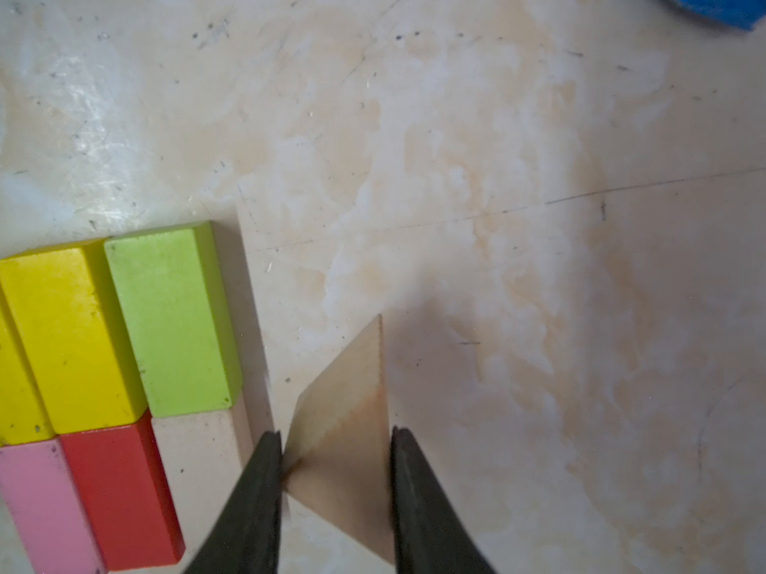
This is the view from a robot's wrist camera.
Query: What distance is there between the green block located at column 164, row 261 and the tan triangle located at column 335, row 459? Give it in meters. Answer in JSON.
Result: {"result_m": 0.075}
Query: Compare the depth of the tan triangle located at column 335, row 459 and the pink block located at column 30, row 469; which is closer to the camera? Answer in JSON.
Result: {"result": "tan triangle"}
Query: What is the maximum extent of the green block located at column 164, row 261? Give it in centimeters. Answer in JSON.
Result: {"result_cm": 6.2}
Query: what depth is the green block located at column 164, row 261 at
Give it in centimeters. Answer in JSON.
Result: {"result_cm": 11.1}
